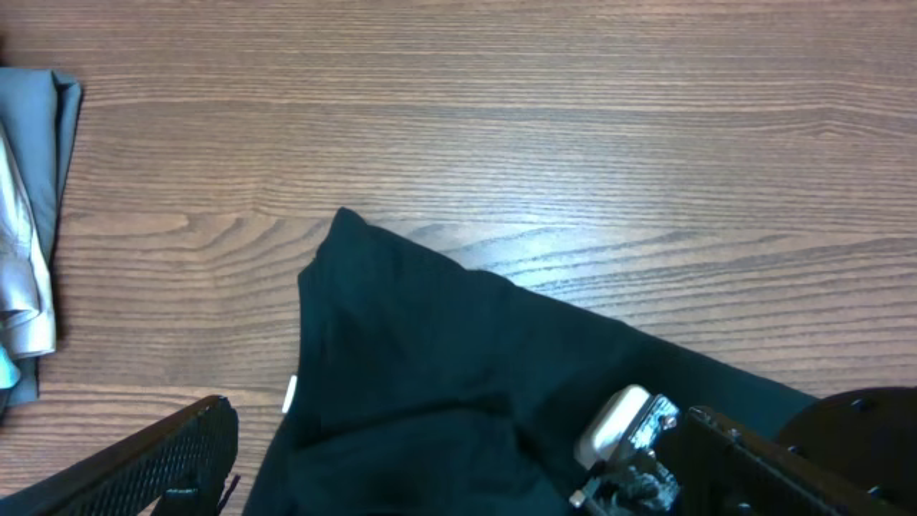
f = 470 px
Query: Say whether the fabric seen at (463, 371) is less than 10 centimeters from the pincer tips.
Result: Nope
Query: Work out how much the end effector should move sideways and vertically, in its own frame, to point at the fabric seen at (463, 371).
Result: 0.3 centimeters right, then 13.5 centimeters down
